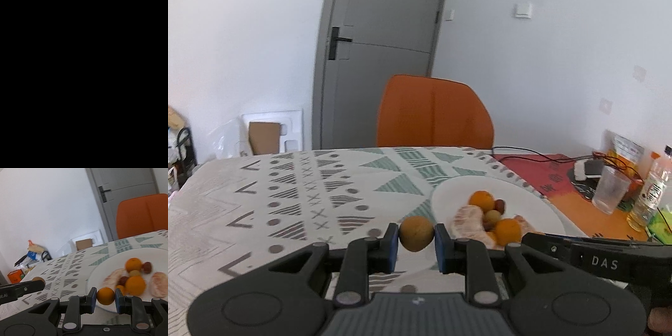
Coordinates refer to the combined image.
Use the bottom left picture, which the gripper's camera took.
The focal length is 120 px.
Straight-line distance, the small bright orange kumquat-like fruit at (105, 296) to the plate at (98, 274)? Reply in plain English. Straight line: 0.17 m.
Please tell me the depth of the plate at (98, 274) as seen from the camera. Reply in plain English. The camera is 0.29 m from the plate at (98, 274).
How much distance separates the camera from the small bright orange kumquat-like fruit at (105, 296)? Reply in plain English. Depth: 0.12 m.
